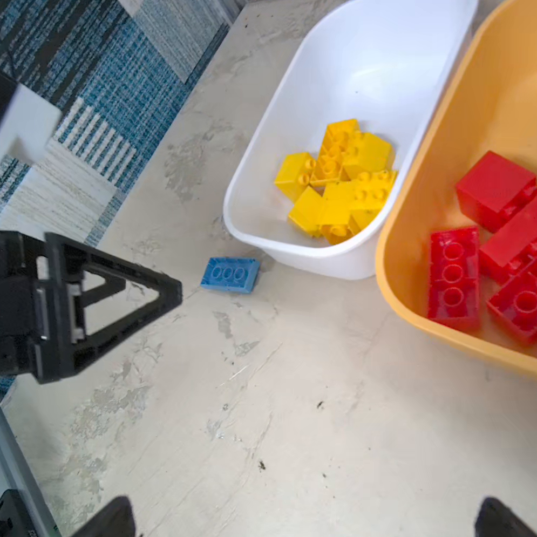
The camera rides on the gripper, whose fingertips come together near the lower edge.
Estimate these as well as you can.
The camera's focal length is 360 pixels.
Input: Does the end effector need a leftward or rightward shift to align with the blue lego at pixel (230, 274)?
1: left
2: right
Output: 1
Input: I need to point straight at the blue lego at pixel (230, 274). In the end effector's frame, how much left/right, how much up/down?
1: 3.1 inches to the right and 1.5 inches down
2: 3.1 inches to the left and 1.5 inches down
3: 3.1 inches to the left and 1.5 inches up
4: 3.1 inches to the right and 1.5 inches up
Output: 2
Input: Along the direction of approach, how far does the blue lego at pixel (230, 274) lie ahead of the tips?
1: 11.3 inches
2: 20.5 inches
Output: 1
